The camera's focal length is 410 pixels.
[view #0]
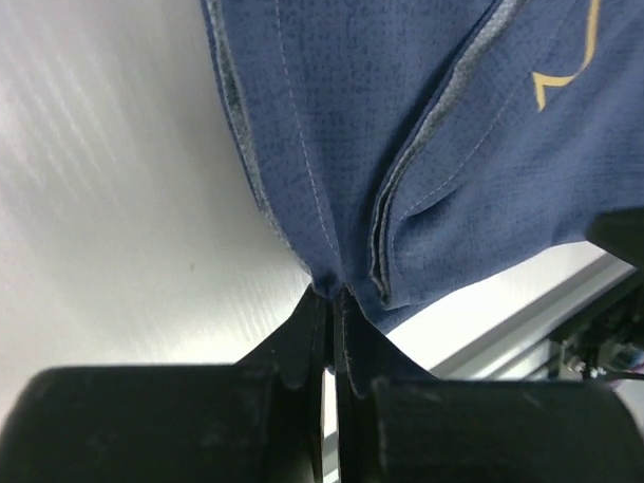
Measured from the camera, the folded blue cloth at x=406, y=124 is 150 mm away.
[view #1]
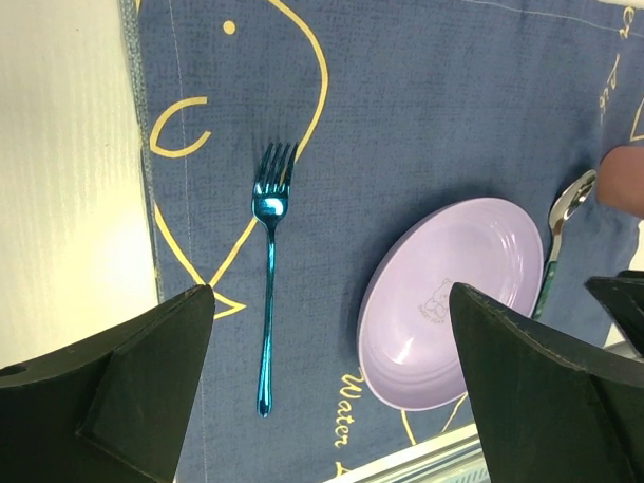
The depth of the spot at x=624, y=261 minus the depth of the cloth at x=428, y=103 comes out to 195 mm.
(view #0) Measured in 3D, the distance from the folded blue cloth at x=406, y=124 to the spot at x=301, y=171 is 48 mm.
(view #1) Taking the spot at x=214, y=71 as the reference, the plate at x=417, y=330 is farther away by 145 mm.
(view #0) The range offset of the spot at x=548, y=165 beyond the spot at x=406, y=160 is 45 mm.
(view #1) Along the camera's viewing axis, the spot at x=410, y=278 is 338 mm out.
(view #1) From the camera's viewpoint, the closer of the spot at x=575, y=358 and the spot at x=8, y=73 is the spot at x=575, y=358.
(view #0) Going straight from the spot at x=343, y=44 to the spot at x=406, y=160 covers 47 mm.
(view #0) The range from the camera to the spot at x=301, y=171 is 127 mm.
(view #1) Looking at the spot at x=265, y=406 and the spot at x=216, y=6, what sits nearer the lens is the spot at x=216, y=6.
